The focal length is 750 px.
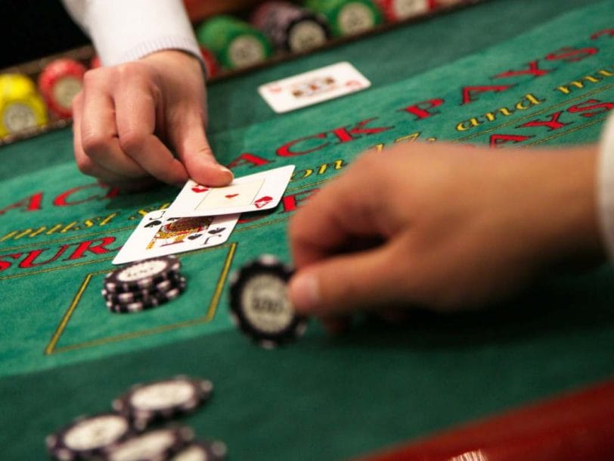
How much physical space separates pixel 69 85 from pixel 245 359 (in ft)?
9.33

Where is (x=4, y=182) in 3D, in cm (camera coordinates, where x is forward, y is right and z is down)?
(259, -106, -17)

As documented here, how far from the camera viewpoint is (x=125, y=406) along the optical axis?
1034mm

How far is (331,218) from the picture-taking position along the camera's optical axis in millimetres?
1066

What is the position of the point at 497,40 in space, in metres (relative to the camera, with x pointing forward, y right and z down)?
(2.56, 0.65, -0.65)

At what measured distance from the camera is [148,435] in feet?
3.21

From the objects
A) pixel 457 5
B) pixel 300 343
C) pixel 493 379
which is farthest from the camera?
pixel 457 5

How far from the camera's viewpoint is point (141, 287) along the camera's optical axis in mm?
1358

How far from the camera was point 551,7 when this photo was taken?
9.01 feet

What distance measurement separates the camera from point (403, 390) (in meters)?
0.94

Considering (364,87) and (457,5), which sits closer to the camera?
(364,87)

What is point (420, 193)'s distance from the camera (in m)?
0.96

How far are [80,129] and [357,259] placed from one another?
1276 millimetres

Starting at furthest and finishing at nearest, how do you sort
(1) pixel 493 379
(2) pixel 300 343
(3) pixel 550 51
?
(3) pixel 550 51 → (2) pixel 300 343 → (1) pixel 493 379

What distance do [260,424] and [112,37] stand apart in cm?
195

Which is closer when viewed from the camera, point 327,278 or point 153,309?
point 327,278

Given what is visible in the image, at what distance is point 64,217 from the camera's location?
2.04 m

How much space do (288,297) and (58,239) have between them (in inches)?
39.2

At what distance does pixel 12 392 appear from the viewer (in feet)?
3.98

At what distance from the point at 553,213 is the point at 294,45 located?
2529 millimetres

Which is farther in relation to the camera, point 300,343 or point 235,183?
point 235,183

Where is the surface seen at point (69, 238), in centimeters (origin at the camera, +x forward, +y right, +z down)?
(186, -60, 2)

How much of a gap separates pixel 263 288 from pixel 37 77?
3.43 meters
